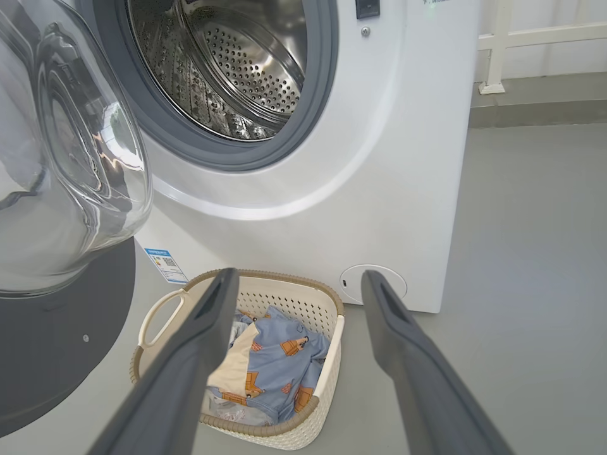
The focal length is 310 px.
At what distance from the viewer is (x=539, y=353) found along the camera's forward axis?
0.456 meters

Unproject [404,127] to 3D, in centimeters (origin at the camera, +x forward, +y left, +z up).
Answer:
(32.5, -10.3, 10.2)

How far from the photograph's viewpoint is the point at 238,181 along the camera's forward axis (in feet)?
1.526

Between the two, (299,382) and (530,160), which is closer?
(299,382)

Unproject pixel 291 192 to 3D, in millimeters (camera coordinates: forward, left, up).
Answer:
(445, 17, 50)

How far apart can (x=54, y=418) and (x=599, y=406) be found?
2.689 feet

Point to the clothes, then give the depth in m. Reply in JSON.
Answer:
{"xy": [288, 354], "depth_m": 0.450}

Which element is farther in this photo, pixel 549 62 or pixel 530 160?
pixel 549 62

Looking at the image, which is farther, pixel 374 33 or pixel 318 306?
pixel 318 306

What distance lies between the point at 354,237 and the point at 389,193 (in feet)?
0.298

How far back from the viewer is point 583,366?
0.430 meters

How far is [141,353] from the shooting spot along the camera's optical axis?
42.7 centimetres

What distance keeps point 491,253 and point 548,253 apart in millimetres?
95

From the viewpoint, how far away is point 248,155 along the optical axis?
0.431 metres

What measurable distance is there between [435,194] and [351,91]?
149mm

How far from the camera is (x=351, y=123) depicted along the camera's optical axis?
0.358m

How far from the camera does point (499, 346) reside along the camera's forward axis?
1.554 ft

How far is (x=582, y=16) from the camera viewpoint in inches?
34.63
